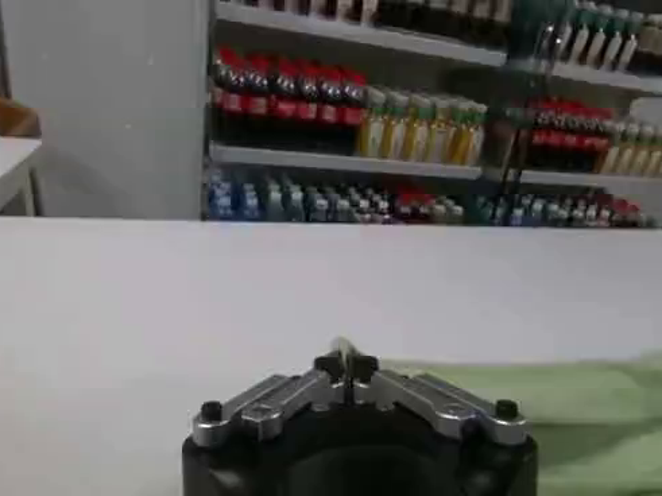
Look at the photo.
From the viewpoint of this photo, the surface at (348,74) is 1.35 m away.
In this image, the depth of the surface at (157,128) is roughly 1.67 m.
Measured from the camera, the surface at (588,76) is 1.54 m away.
The camera is separated from the surface at (525,108) by 1.37 m.
Subtracting the depth of the surface at (69,140) from that of the surface at (596,194) gives 0.39 m.
The camera sees the surface at (608,72) at a depth of 1.57 m.
The real-world distance between the surface at (596,194) and the surface at (69,140) is approximately 2.19 m.
